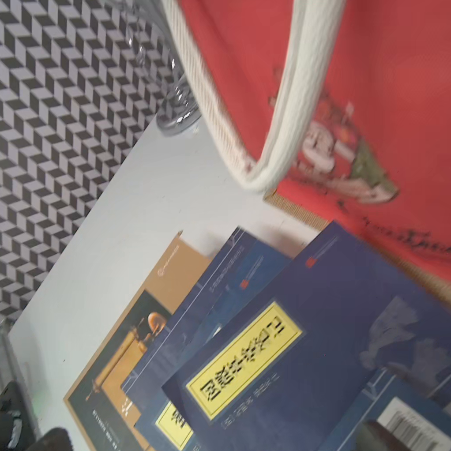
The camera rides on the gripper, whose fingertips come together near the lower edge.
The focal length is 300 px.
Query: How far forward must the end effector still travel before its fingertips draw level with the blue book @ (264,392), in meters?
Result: about 0.084 meters
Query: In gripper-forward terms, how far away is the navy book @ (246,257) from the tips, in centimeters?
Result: about 16.9 centimeters
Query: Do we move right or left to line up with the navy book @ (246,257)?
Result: right
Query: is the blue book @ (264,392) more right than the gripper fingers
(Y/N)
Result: Y
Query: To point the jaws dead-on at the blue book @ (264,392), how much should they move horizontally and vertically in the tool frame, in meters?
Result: right by 0.053 meters, down by 0.071 meters
